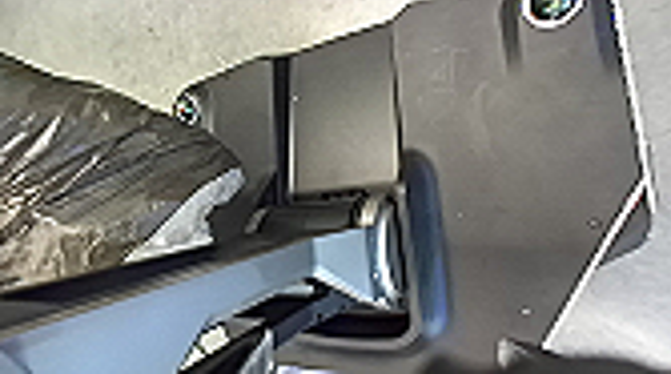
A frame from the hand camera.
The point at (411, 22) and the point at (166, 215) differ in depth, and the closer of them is the point at (166, 215).
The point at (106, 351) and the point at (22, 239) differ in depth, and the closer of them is the point at (106, 351).
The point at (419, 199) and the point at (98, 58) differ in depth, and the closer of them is the point at (419, 199).
